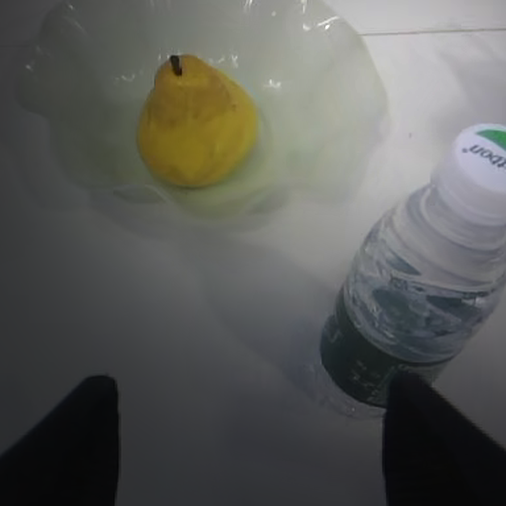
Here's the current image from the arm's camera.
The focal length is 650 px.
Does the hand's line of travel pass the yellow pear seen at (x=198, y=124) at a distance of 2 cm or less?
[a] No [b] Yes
[a] No
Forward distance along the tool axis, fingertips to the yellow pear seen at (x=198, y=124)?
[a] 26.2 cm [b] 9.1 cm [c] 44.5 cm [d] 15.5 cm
[a] 26.2 cm
